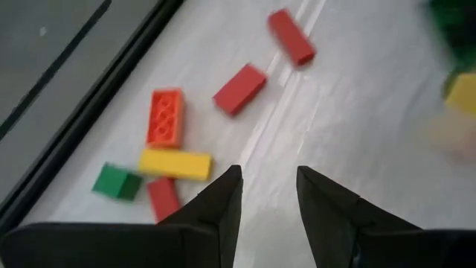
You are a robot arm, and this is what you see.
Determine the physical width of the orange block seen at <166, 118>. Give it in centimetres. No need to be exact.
4 centimetres

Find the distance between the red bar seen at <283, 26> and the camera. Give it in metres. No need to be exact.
0.29 metres

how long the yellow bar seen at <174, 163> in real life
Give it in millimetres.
74 millimetres

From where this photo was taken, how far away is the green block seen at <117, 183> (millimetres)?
234 millimetres

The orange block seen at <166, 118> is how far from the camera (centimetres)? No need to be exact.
27 centimetres

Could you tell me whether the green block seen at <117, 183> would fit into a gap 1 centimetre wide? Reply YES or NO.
NO

